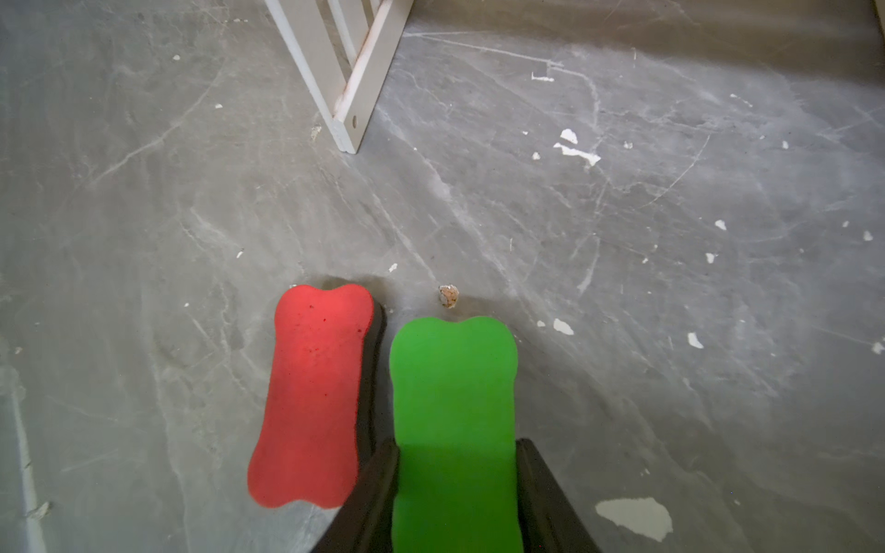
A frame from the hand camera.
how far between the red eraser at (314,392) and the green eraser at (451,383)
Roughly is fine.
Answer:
about 2 inches
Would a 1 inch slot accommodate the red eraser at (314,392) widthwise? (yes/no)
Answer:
no
